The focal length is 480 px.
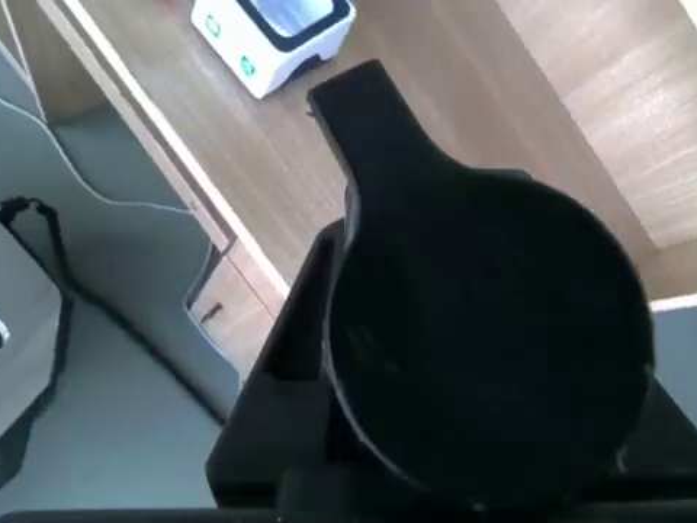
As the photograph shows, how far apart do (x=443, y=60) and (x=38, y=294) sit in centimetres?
70.8

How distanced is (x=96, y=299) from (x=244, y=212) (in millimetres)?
721

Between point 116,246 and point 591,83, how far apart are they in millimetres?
942

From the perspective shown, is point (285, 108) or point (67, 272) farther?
point (67, 272)

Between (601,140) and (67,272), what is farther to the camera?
(67,272)

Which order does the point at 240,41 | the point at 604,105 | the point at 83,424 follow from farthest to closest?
the point at 83,424
the point at 604,105
the point at 240,41

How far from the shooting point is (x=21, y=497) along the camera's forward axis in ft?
2.931

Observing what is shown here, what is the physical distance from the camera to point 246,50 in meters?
0.409

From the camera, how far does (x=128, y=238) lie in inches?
41.12

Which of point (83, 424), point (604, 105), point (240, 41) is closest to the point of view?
point (240, 41)

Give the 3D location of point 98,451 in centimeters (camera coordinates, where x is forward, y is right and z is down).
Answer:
(95.1, -48.9, 37.2)

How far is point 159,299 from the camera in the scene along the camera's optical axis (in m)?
1.043

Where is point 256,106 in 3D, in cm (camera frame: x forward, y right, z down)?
(45.3, -8.7, -14.7)

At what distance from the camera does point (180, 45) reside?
1.433 feet

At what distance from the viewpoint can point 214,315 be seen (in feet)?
2.322

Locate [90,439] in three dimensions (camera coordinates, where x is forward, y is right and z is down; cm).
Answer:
(95.0, -50.2, 34.8)

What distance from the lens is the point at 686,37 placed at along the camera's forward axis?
0.470 meters

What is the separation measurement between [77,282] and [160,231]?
0.191 meters

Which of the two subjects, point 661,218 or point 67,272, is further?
point 67,272

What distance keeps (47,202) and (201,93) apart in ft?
2.434

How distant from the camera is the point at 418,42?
0.564 m

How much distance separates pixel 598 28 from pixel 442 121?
0.219 metres

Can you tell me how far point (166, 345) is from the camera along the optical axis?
1031 millimetres
